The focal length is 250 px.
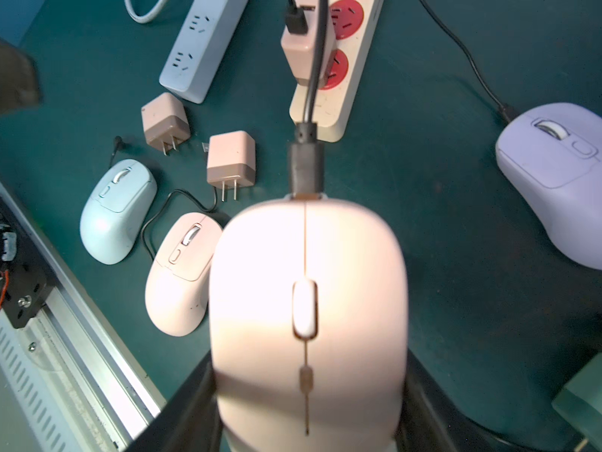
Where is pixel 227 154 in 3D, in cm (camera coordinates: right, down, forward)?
(-6.8, -6.3, 23.5)

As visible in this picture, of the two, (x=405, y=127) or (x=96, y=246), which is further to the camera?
(x=96, y=246)

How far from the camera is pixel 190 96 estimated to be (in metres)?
0.271

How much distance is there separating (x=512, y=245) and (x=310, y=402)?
19.3cm

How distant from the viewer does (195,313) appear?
0.761ft

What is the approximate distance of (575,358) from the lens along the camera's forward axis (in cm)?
17.0

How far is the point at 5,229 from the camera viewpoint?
0.325m

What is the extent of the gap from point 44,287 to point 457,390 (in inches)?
17.11

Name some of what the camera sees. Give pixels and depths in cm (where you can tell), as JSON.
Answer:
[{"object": "pink wireless mouse", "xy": [310, 313], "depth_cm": 7.3}, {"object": "black cable plug", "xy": [307, 165]}, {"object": "purple mouse", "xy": [575, 188], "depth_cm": 15.7}]

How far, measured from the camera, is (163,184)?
287 mm

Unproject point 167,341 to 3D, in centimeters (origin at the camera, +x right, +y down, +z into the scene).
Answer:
(-13.3, 10.7, 25.8)

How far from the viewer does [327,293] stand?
0.074m

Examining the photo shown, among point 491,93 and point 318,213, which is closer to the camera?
point 318,213

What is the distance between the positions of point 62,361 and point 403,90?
0.444 meters

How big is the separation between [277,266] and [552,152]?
205 mm

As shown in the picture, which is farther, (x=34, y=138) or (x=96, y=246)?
(x=34, y=138)

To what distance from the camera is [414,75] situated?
222 mm

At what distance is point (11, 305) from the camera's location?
0.312 metres
